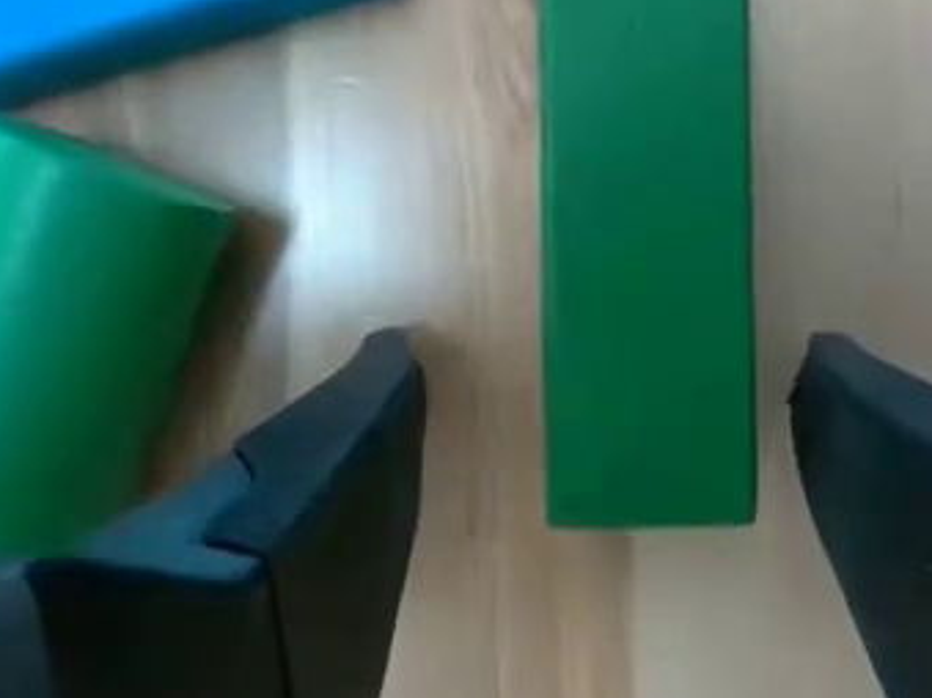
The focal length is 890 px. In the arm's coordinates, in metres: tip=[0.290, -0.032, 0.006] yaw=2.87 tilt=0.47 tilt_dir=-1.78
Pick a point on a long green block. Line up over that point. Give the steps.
Long green block: pixel (652, 460)
Going straight down, the gripper lands at: (605, 380)
Gap right in the picture ~ 0.005 m
Gap up in the picture ~ -0.008 m
Picture right, in the arm's axes = (cos(yaw), sin(yaw)) = (cos(2.87), sin(2.87)) = (-0.963, 0.268)
Picture up, in the arm's axes = (-sin(yaw), cos(yaw)) = (-0.268, -0.963)
Move = gap right * picture right + gap up * picture up = 0.005 * (-0.963, 0.268) + (-0.008) * (-0.268, -0.963) = (-0.003, 0.009) m
Goal = tip + move = (0.290, -0.032) + (-0.003, 0.009) = (0.287, -0.023) m
Length of the move = sqrt((-0.003)**2 + 0.009**2) = 0.009 m
Already lined up (within 0.02 m)? 0.009 < 0.02, so yes
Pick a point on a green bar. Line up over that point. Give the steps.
Green bar: pixel (4, 408)
Going straight down, the gripper lands at: (605, 380)
Gap right in the picture ~ -0.060 m
Gap up in the picture ~ -0.001 m
Picture right, in the arm's axes = (cos(yaw), sin(yaw)) = (cos(2.87), sin(2.87)) = (-0.963, 0.268)
Picture up, in the arm's axes = (-sin(yaw), cos(yaw)) = (-0.268, -0.963)
Move = gap right * picture right + gap up * picture up = -0.060 * (-0.963, 0.268) + (-0.001) * (-0.268, -0.963) = (0.058, -0.015) m
Goal = tip + move = (0.290, -0.032) + (0.058, -0.015) = (0.348, -0.047) m
Length of the move = sqrt(0.058**2 + (-0.015)**2) = 0.060 m
Already lined up (within 0.02 m)? 0.060 >= 0.02, so no
